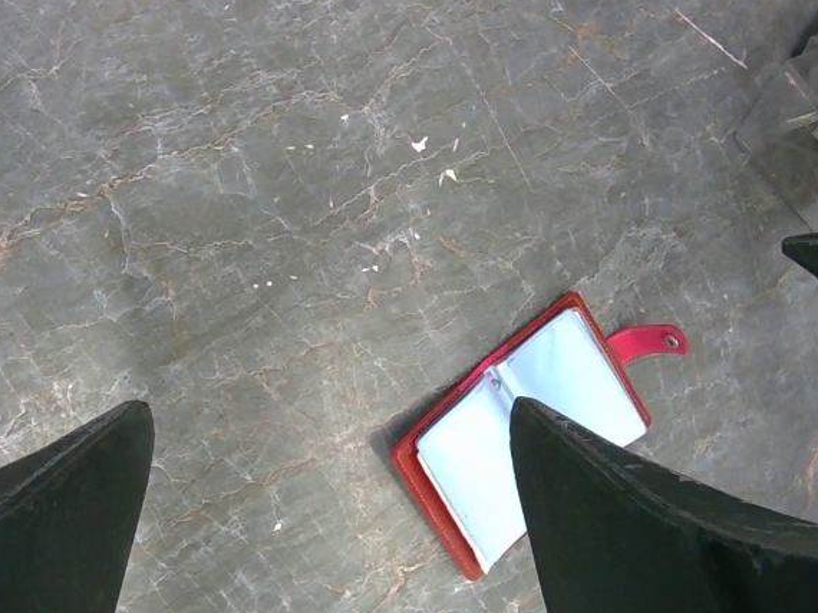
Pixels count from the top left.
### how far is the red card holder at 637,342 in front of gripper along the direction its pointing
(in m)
0.167

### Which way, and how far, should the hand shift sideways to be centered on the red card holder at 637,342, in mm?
right by 197

